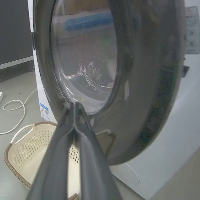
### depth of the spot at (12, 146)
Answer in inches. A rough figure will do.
About 18 in.

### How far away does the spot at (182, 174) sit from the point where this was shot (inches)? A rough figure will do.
It's 25 in away.

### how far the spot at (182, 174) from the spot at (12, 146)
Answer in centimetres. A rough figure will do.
Approximately 72 cm.

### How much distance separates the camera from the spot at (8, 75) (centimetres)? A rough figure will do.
Roughly 118 cm.

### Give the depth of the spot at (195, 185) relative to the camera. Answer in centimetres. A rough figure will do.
60 cm, roughly.

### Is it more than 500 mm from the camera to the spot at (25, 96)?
Yes

